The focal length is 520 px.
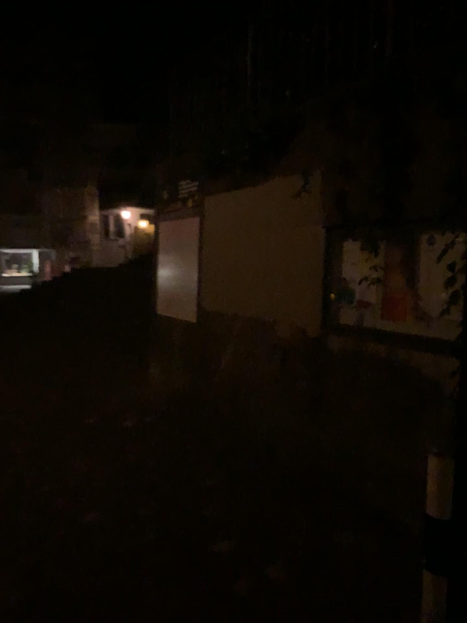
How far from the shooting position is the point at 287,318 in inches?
136

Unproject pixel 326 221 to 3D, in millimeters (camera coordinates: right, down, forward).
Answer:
(552, -491, 3096)

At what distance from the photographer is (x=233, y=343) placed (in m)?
4.06

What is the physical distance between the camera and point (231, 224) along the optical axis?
4090mm

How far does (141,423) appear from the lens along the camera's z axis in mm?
4398

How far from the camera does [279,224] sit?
11.5 ft

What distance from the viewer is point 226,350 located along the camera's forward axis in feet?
13.7

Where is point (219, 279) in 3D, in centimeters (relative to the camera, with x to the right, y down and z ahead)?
(-11, -20, 427)

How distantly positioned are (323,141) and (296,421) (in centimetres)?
172

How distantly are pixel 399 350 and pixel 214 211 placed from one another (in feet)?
7.28

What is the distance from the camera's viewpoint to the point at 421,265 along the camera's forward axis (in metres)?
2.56

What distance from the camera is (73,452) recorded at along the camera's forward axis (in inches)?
150

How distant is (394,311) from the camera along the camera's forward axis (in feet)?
8.87

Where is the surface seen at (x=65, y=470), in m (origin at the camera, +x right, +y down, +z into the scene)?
(-1.12, 1.11, 3.53)
